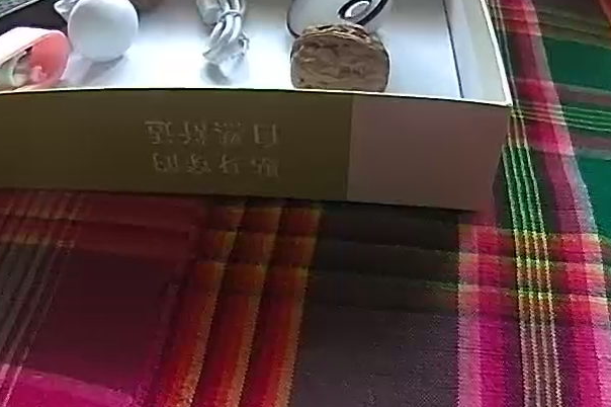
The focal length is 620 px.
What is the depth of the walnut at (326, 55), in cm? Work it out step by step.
Real size: about 2.9 cm
Opposite edges: (291, 53), (388, 59)
Size in pixels = sqrt((388 - 291)^2 + (59 - 53)^2) = 97 px
Depth = focal length * real size / size in pixels = 620 * 2.9 / 97 = 18.5 cm
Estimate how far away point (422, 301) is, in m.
0.147
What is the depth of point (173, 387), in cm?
13.4
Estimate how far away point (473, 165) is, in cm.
15.0
